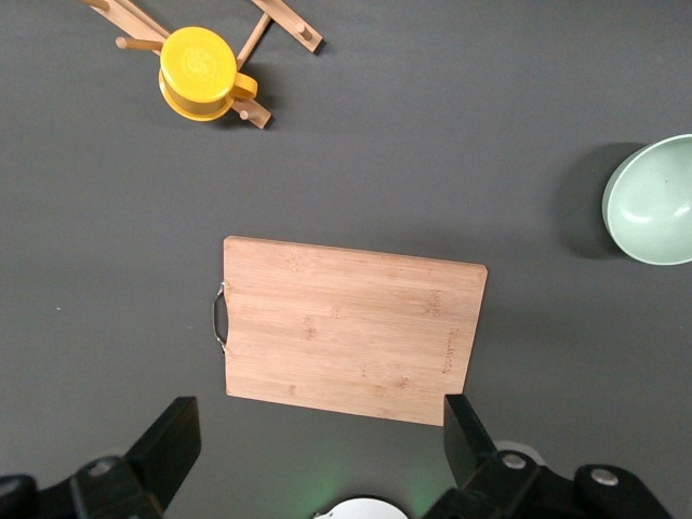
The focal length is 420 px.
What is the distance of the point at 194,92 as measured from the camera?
0.385 metres

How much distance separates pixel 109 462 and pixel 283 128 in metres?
0.439

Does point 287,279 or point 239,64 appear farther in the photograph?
point 287,279

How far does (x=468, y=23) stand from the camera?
0.438 m

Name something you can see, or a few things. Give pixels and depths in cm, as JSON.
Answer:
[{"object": "cutting board", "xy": [350, 330], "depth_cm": 55.1}]

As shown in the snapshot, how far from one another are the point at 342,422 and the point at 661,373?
43.1 cm

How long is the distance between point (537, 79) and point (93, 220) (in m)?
0.571

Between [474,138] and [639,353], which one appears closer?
[474,138]

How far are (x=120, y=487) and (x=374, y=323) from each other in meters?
0.457

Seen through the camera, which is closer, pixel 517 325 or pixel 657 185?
pixel 657 185

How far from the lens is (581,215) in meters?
0.488

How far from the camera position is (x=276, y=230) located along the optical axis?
0.532 metres

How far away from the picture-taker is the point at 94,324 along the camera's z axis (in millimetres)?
605

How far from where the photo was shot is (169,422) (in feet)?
0.422

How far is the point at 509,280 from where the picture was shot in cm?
52.2

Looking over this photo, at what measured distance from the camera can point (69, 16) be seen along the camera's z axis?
18.77 inches

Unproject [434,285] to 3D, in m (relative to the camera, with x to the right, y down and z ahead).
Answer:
(0.105, 0.027, 0.519)

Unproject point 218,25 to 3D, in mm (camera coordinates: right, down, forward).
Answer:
(-145, -266, 462)
